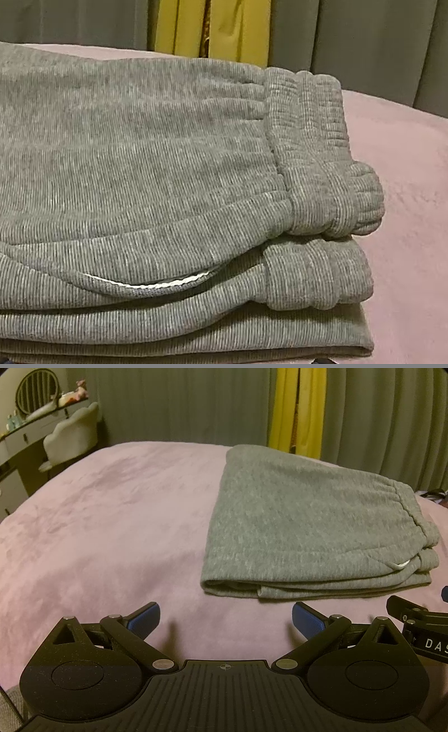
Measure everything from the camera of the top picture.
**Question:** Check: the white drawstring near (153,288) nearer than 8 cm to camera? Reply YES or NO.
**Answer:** NO

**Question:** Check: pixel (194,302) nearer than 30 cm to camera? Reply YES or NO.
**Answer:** YES

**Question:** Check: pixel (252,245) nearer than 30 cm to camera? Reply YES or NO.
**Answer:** YES

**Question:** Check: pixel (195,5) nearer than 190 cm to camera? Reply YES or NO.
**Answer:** YES

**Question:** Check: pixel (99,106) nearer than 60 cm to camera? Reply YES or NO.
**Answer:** YES

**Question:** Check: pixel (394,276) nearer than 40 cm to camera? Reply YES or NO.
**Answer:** YES

